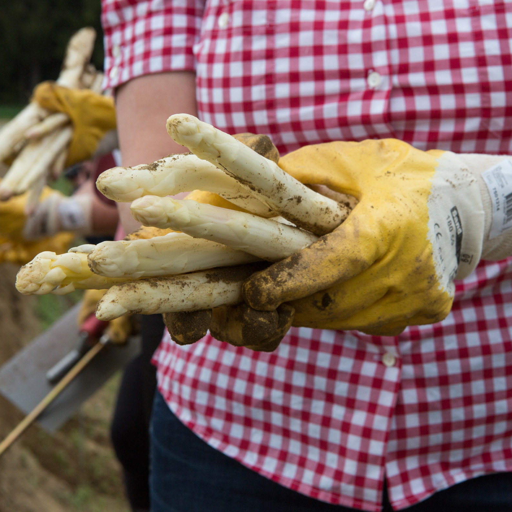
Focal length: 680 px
(1) Edge to edge, how wide is the bunch of white asparagus @ (196, 229) in millimetres?
Solution: Around 133 millimeters
(2) Edge to edge, how wide is the white asparagus spear @ (223, 226) in millimetres?
Solution: Around 21 millimeters
(3) The length of the bunch of white asparagus @ (196, 229) is what in millimetres?
Solution: Around 213 millimeters
(4) I'm trying to tell which is farther from the camera, the glove cuff @ (481, 209) or the bunch of white asparagus @ (196, 229).
Solution: The glove cuff
